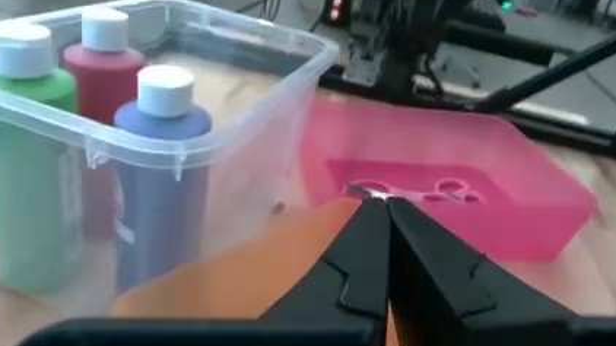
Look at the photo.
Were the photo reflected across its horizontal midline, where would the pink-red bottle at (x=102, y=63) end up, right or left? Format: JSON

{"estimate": "left"}

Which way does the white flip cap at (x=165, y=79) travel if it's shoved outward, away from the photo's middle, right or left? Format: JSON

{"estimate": "left"}

